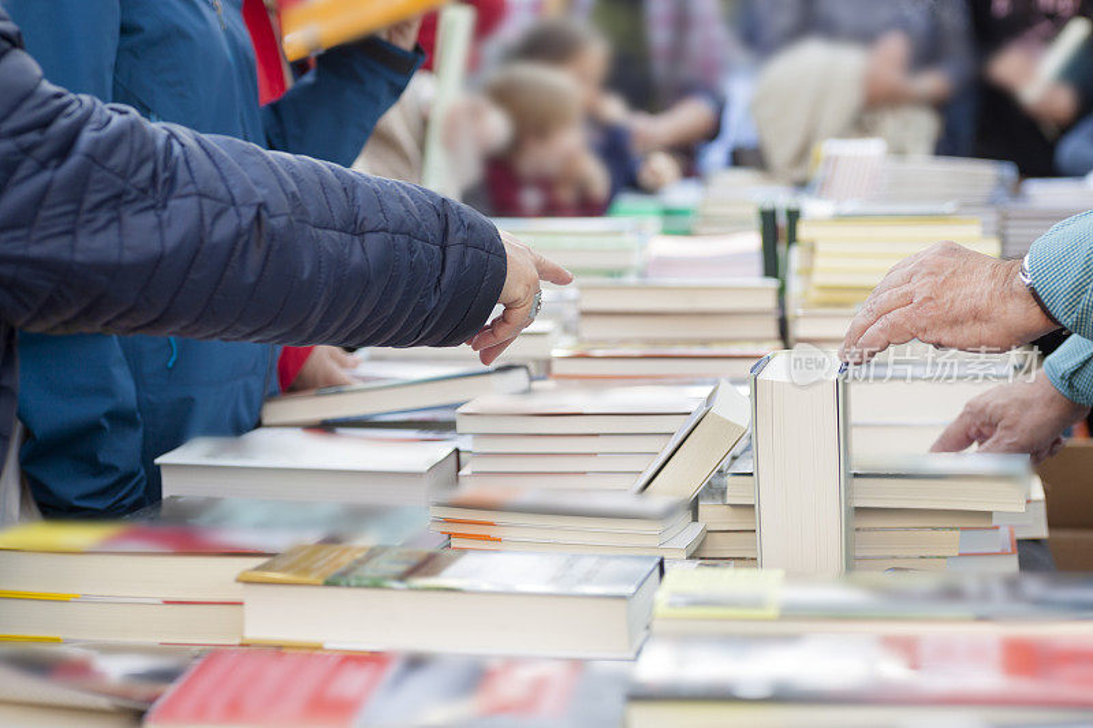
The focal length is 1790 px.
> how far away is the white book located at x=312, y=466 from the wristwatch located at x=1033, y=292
0.5 metres
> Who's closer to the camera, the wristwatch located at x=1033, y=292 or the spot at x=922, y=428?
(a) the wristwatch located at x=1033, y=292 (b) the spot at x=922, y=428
(a) the wristwatch located at x=1033, y=292
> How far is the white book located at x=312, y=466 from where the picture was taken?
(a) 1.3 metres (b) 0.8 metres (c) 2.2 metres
(a) 1.3 metres
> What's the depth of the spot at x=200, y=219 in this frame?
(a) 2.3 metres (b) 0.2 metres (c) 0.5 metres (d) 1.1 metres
(d) 1.1 metres
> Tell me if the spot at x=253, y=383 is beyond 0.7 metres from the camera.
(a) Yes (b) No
(a) Yes
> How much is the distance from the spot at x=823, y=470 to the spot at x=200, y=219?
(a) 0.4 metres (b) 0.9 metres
(a) 0.4 metres
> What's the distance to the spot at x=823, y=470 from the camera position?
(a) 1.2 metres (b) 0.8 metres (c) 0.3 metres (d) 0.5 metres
(a) 1.2 metres
